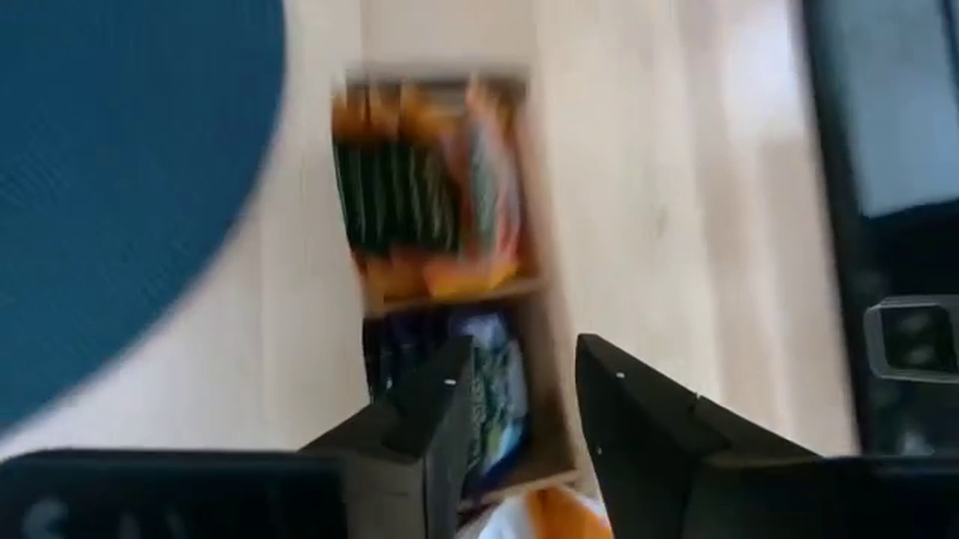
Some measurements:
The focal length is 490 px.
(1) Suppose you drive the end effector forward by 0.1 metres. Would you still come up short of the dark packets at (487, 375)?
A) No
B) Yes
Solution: A
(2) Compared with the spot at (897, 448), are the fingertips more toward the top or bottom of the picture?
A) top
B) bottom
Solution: A
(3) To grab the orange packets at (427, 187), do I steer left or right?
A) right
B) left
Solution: B
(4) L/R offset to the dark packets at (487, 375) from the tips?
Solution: left 0.009 metres
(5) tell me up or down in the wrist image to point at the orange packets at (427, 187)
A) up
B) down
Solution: A
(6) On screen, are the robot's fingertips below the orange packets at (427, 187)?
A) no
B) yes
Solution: B
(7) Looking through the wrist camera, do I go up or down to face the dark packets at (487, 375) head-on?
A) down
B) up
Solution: A
